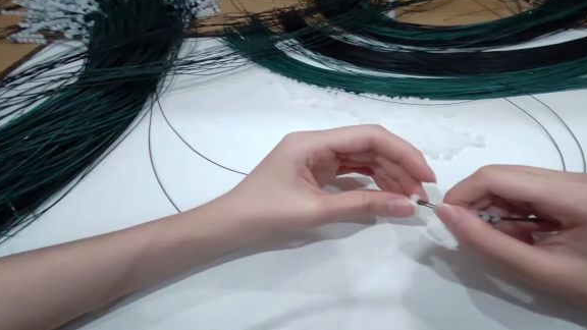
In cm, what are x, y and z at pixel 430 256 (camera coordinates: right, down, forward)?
(8.1, 7.2, 18.1)

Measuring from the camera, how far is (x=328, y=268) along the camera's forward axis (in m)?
0.190

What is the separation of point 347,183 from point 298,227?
0.082m

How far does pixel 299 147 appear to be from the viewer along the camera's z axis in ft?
0.536

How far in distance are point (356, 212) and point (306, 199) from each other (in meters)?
0.029

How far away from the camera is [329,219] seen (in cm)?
15.9

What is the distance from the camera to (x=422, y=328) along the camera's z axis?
15.8 cm

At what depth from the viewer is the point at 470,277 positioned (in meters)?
0.168

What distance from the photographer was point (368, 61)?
1.035 feet

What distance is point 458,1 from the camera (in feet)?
1.165

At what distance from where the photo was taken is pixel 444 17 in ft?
1.118

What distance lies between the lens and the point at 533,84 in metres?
0.249

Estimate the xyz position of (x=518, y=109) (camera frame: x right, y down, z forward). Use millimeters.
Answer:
(184, -60, 237)

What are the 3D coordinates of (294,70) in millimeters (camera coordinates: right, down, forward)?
(3, -126, 326)

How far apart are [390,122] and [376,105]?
0.030 m
